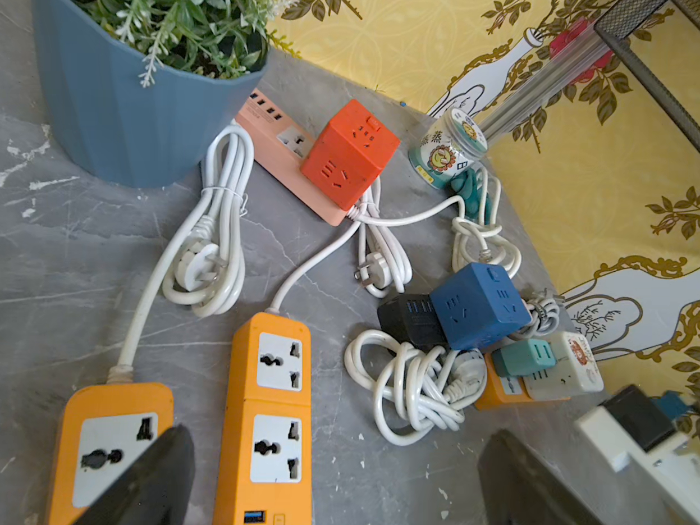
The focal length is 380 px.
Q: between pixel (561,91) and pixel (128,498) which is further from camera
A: pixel (561,91)
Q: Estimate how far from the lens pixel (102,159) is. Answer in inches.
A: ~9.5 inches
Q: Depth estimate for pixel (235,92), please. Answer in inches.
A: ~8.8 inches
